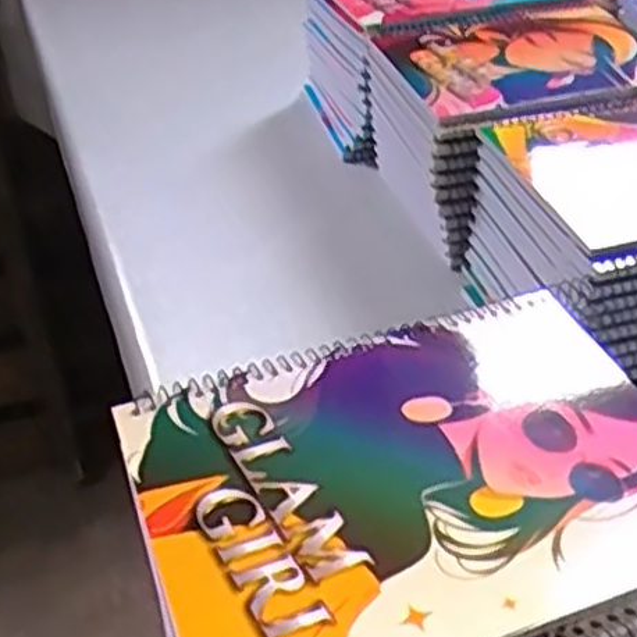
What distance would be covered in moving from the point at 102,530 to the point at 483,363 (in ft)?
3.700

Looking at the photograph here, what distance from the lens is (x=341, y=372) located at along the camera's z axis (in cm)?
38.7

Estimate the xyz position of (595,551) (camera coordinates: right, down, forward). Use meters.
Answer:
(0.093, 0.078, 0.317)

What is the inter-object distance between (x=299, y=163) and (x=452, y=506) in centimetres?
48.5

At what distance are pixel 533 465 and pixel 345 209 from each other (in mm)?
435

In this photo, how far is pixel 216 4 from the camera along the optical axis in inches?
45.81

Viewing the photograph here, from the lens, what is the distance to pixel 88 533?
1411mm

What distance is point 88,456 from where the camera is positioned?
1.573m

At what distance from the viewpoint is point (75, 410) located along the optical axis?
1.555m

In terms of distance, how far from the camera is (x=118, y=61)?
1.036m

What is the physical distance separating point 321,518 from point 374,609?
0.041 metres

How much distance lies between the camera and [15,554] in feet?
4.632

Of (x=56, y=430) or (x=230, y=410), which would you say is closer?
(x=230, y=410)

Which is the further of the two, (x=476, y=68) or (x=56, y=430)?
(x=56, y=430)

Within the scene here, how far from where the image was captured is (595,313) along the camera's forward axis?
49.9 centimetres

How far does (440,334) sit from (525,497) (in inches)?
3.55

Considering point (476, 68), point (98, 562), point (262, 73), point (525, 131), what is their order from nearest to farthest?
point (525, 131) → point (476, 68) → point (262, 73) → point (98, 562)

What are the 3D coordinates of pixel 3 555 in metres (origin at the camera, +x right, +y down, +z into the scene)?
(-0.462, 0.347, 1.413)

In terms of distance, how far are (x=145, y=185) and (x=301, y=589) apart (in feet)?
1.607

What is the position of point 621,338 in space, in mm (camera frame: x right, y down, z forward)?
(167, 11, 517)

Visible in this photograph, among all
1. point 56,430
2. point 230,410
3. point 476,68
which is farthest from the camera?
point 56,430

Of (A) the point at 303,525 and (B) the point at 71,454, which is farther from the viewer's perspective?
(B) the point at 71,454

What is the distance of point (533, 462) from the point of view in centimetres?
35.2
